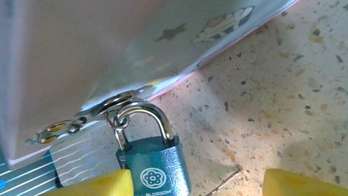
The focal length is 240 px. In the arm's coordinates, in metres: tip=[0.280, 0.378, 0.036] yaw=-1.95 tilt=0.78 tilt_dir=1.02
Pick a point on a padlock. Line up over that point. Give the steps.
Padlock: at (151, 170)
Going straight down, the gripper lands at: (234, 153)
Error right in the picture ≈ -0.012 m
Error up in the picture ≈ 0.004 m
Picture right, in the arm's axes = (cos(yaw), sin(yaw)) = (cos(-1.95), sin(-1.95)) = (-0.370, -0.929)
Picture up, in the arm's axes = (-sin(yaw), cos(yaw)) = (0.929, -0.370)
Move = error right × picture right + error up × picture up = -0.012 × (-0.370, -0.929) + 0.004 × (0.929, -0.370) = (0.008, 0.010) m
Goal = tip + move = (0.280, 0.378) + (0.008, 0.010) = (0.288, 0.388) m
Length of the move = √(0.008² + 0.010²) = 0.013 m
Lined up already (within 0.02 m)? 0.013 < 0.02, so yes
